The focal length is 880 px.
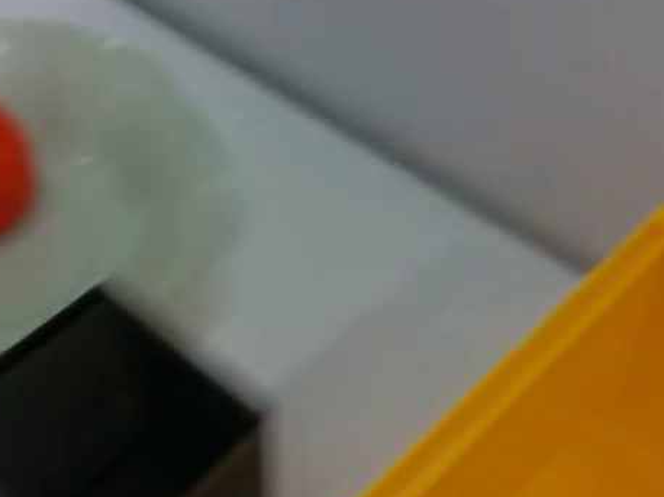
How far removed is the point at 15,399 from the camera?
0.268 m

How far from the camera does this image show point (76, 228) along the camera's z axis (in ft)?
1.385

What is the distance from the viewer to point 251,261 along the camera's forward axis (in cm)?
42.1

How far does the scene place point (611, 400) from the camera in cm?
37.0

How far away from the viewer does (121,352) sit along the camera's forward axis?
29.9 cm

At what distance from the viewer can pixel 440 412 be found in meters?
0.378

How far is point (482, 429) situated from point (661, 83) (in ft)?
0.599

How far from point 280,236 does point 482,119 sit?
11.4cm

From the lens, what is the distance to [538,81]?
0.391 m

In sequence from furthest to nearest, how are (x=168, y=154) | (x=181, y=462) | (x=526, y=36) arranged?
(x=168, y=154), (x=526, y=36), (x=181, y=462)

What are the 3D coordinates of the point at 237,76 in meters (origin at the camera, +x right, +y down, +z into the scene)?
(-0.054, -0.099, 0.501)

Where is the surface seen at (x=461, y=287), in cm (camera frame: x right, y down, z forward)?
(6.2, 1.9, 41.9)

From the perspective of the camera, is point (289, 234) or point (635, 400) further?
point (289, 234)

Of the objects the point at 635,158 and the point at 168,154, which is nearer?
the point at 635,158

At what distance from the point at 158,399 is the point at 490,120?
21.2cm

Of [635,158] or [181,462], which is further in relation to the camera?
[635,158]

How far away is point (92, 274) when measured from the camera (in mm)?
408

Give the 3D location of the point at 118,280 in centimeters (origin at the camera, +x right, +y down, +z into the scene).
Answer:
(-9.9, 1.5, 40.6)

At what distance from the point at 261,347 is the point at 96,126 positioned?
146mm

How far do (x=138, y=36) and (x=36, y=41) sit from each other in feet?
0.289

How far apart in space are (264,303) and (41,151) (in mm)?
140

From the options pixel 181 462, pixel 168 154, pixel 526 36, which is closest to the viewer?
pixel 181 462

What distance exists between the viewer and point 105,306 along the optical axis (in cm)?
27.6
